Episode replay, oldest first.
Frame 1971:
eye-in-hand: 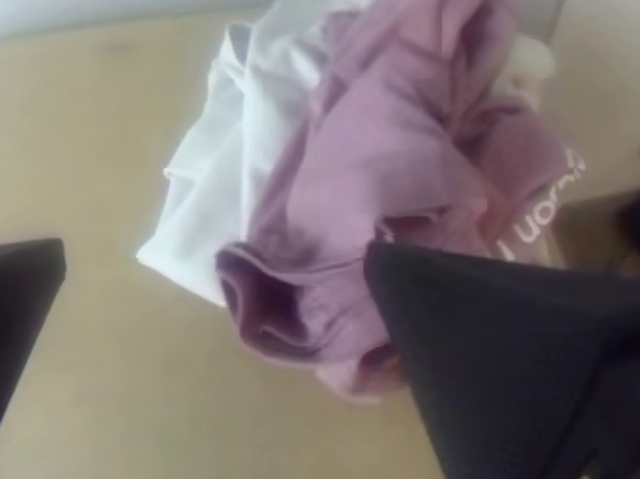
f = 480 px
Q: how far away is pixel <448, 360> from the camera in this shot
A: 0.085 metres.
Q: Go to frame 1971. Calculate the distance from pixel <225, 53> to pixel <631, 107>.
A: 0.745 metres.
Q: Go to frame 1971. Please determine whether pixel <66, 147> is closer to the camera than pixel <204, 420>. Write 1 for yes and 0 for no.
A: 0
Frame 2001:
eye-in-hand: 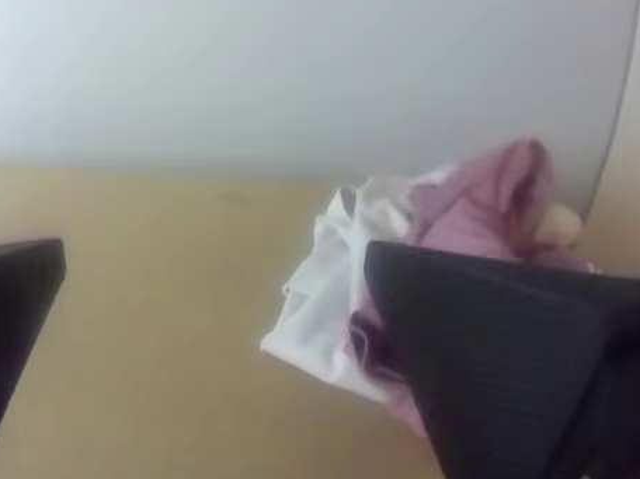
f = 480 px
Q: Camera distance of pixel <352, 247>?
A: 0.407 metres.
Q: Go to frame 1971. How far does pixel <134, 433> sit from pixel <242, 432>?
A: 0.057 metres.
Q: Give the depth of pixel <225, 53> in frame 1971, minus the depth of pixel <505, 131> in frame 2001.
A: -0.359 metres.
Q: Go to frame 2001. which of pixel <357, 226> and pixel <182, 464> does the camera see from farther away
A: Pixel <357, 226>.
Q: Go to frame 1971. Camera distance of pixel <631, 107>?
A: 0.709 metres.
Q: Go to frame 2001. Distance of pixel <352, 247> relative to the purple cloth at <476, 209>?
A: 0.107 metres.
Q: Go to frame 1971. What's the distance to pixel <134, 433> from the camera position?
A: 0.233 metres.
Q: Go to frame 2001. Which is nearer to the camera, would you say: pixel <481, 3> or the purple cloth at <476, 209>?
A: The purple cloth at <476, 209>.
